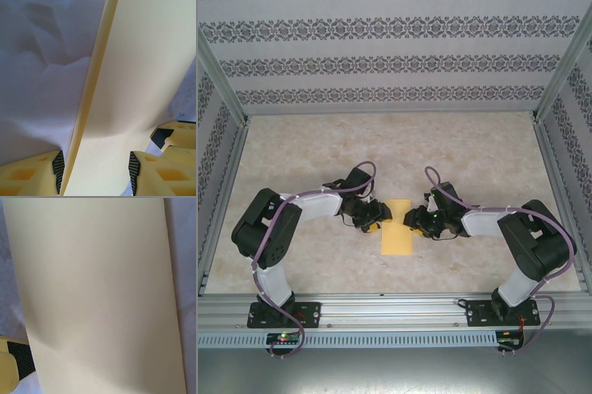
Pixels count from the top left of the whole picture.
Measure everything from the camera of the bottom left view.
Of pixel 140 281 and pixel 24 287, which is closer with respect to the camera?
pixel 140 281

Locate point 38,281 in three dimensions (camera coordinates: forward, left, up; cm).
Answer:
(14.1, 2.8, 0.6)

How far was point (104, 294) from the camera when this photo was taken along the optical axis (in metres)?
0.10

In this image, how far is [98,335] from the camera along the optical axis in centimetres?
11.2

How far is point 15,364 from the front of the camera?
0.404 feet

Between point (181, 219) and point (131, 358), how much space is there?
5.0cm

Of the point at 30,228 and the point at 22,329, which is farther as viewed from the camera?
the point at 22,329

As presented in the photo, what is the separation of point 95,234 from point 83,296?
2.5 cm

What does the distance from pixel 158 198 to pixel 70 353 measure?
8.3cm

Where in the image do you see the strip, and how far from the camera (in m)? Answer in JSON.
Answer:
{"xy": [96, 286], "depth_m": 0.106}

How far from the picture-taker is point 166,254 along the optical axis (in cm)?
7.8

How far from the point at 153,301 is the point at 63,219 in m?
0.05

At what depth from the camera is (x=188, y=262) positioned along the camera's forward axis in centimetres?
7.3

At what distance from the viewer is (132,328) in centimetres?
9.6

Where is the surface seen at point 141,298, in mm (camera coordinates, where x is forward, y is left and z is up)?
(89, -14, -1)

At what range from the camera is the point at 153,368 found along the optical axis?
92 millimetres

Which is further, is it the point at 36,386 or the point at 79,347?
the point at 36,386

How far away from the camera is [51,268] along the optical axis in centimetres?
12.8
